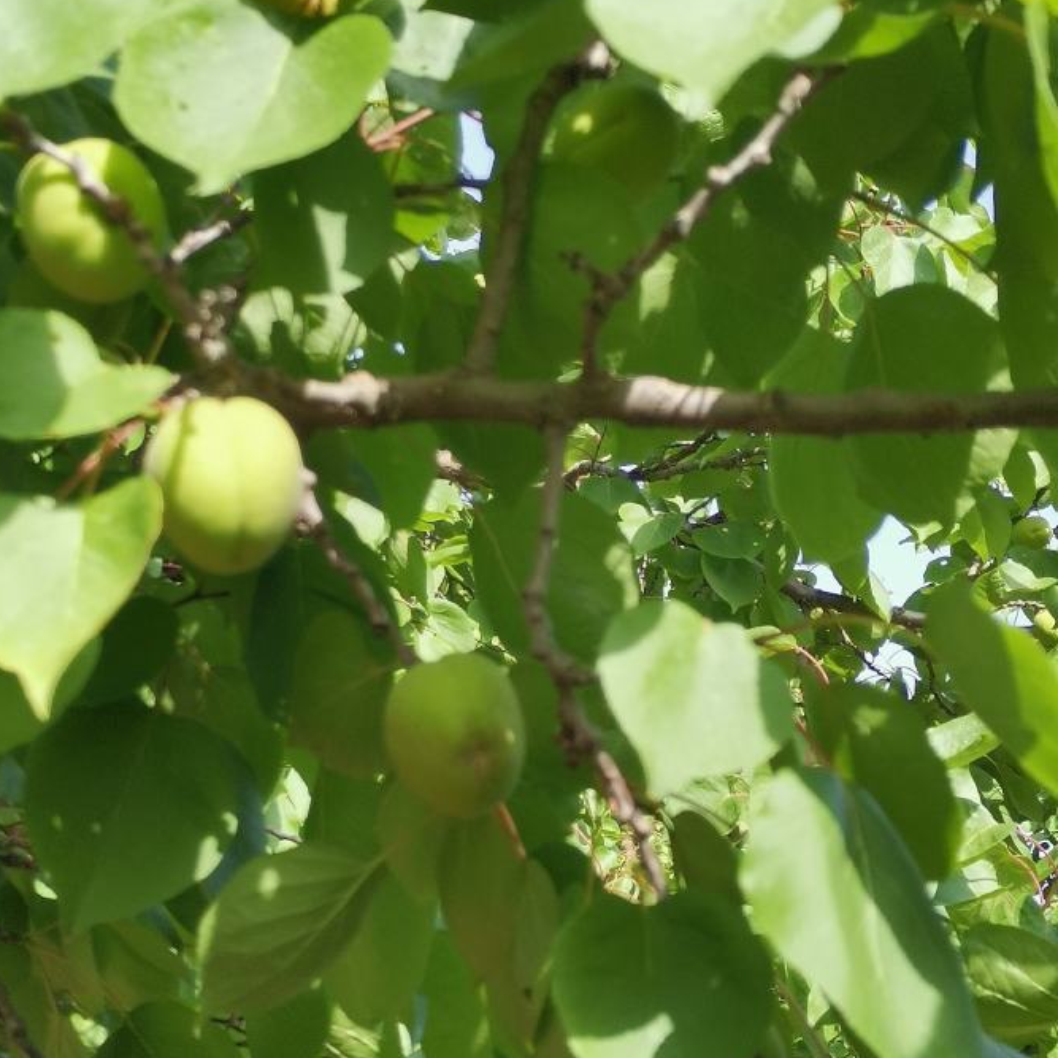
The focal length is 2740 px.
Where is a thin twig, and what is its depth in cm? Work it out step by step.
Location: (575, 676)
Edge pixels: (544, 435), (655, 895)
Apparent span = √((655 − 544)² + (895 − 435)²) = 473 px
Physical span ≈ 10.2 cm
Depth = focal length × physical span ÷ apparent span = 2740 × 10.2 ÷ 473 = 59.1 cm
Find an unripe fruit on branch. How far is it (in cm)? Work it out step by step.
Location: (226, 481)
Edge pixels: (216, 398), (240, 573)
Apparent span = √((240 − 216)² + (573 − 398)²) = 177 px
Physical span ≈ 3.8 cm
Depth = focal length × physical span ÷ apparent span = 2740 × 3.8 ÷ 177 = 58.8 cm
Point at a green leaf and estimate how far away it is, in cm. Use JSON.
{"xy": [863, 935], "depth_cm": 55.4}
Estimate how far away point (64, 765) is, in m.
0.654
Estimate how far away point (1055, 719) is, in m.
0.582
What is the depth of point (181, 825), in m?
0.648
